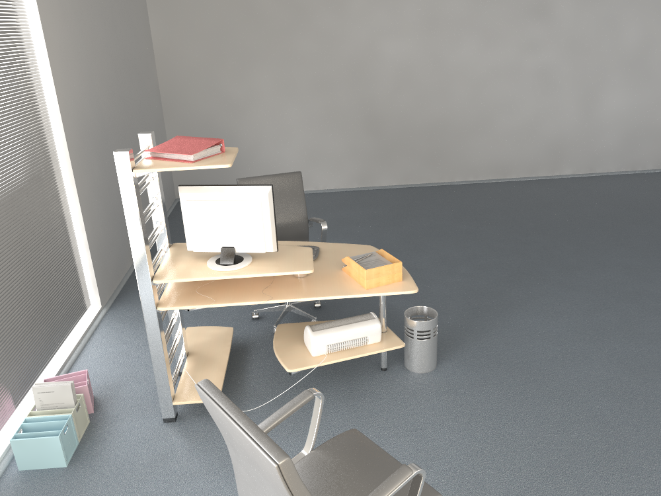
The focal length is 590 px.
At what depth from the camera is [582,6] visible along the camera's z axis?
699cm

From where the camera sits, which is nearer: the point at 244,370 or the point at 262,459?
the point at 262,459

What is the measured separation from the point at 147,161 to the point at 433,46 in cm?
504

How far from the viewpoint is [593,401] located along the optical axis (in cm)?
334

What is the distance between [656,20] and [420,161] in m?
3.27

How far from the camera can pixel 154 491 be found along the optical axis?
2863 millimetres

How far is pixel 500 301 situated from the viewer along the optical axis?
14.9 feet

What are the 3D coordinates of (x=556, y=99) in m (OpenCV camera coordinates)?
(2.85, -1.87, 7.37)

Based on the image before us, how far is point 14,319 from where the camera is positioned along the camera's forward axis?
3439mm

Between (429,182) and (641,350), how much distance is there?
4.23 meters

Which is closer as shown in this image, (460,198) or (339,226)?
(339,226)

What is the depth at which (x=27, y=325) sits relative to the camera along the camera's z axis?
3600 mm

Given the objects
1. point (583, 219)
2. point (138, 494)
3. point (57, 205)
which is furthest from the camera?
point (583, 219)

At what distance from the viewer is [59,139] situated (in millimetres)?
4185

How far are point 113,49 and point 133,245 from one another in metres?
3.20

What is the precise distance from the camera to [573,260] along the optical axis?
17.1 ft

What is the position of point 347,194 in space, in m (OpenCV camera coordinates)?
(0.22, -0.68, 7.47)

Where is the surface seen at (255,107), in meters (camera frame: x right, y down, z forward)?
(-0.92, -1.73, 7.21)

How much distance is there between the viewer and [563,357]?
378 cm

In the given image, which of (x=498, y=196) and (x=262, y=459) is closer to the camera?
(x=262, y=459)

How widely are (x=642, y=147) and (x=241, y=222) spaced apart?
655 cm

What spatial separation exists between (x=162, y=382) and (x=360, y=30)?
5.14 meters

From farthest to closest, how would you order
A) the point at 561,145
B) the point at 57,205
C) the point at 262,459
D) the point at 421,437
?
the point at 561,145 → the point at 57,205 → the point at 421,437 → the point at 262,459
